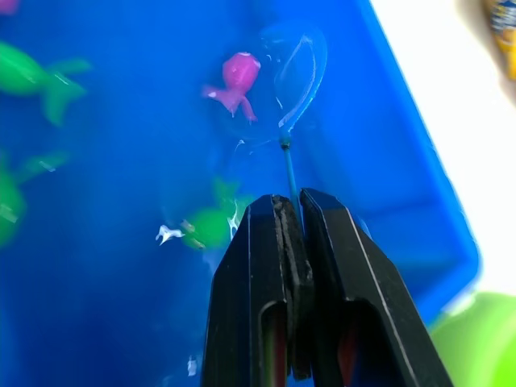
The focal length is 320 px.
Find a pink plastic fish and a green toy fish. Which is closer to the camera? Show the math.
Pink plastic fish: pixel (240, 70), depth ≈ 16.4 cm
Green toy fish: pixel (24, 78), depth ≈ 12.4 cm
Comparison: 12.4 < 16.4
Closer: green toy fish
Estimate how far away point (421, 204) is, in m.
0.149
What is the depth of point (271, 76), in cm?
17.5
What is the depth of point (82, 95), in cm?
13.7
